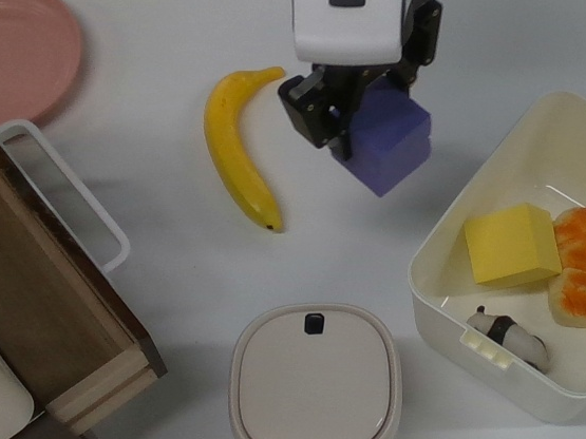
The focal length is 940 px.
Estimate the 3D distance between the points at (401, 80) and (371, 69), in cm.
7.4
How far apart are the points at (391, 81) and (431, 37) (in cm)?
5.4
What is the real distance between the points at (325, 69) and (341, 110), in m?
0.042
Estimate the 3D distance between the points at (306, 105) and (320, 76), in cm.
2.3
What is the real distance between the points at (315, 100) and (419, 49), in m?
0.112
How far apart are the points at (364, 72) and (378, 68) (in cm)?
3.0
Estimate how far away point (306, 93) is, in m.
0.649
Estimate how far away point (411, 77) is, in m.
0.727
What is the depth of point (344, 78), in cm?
66.2
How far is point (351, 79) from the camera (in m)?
0.669
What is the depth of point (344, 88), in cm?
67.1
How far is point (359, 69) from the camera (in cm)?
66.0
